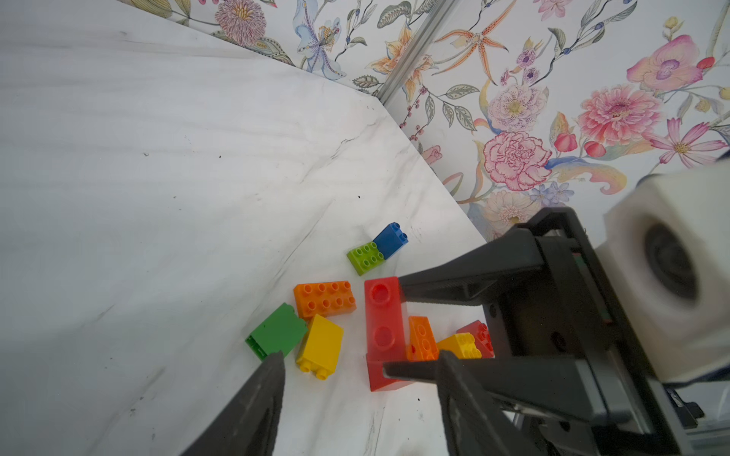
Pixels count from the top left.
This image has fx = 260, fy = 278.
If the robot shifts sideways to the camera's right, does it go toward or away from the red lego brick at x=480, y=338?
toward

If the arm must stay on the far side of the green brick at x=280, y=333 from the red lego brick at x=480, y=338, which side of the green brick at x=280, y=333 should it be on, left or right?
left

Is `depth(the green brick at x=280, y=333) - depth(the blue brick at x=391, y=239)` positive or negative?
negative

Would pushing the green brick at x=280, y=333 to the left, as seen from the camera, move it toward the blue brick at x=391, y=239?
no

